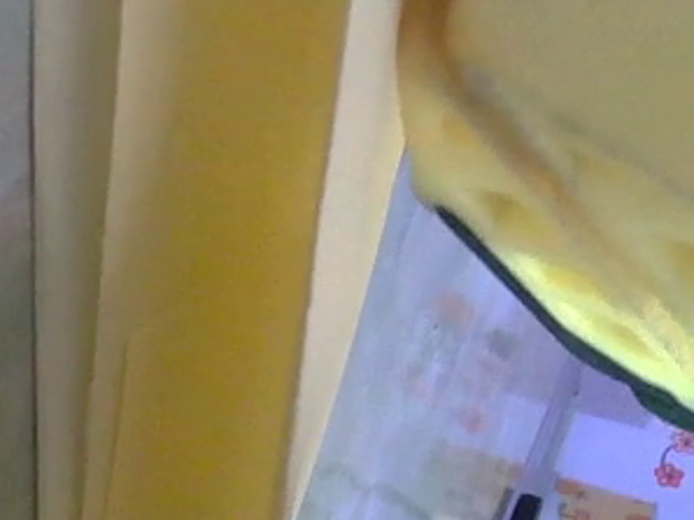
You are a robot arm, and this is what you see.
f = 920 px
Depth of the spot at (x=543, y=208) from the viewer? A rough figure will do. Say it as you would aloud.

eight centimetres

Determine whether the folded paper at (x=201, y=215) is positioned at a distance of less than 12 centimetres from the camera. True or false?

true

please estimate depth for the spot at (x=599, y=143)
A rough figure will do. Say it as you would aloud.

seven centimetres

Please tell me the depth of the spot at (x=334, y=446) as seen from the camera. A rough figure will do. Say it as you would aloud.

fourteen centimetres

